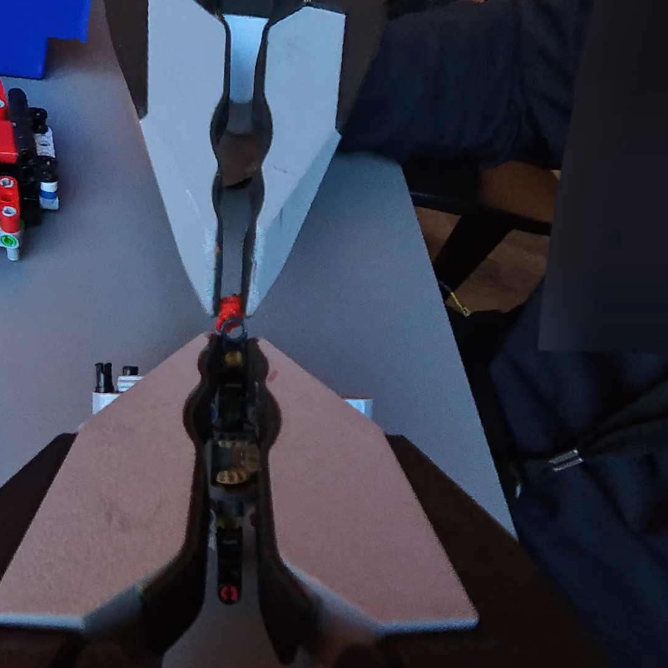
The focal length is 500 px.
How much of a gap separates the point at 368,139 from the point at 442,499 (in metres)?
0.33

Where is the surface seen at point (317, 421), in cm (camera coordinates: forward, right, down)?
(9.8, -0.4, 1.8)

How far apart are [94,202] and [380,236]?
17.5 centimetres

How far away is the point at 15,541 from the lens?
6.3 centimetres

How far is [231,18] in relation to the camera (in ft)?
0.61

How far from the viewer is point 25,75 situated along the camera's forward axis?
10.13 inches

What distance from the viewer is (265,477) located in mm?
84

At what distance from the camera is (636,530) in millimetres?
273

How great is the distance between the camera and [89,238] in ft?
0.71

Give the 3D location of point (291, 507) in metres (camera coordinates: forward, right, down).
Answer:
(0.078, -0.007, 0.028)

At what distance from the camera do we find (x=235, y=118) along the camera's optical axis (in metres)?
0.21

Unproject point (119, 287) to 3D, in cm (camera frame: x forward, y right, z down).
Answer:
(21.1, -9.7, -2.0)

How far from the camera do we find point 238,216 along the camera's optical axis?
0.913 ft

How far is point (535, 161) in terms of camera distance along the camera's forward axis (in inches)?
17.99
